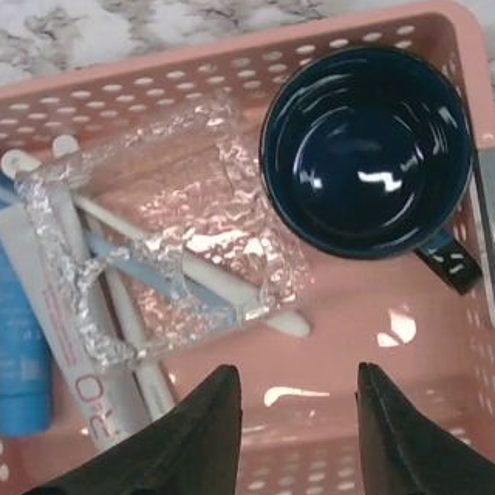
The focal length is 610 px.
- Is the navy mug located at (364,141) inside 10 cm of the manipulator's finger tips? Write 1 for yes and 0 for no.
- 0
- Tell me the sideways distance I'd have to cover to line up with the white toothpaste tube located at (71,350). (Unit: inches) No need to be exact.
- From here, 5 in to the left.
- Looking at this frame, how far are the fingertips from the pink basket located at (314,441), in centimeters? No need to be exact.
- Distance is 20 cm.
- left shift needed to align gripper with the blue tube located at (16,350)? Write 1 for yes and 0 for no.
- 1
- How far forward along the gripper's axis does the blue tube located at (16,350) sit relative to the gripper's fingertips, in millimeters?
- About 110 mm, forward only.
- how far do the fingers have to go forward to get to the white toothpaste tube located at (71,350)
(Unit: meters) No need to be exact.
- Roughly 0.10 m.
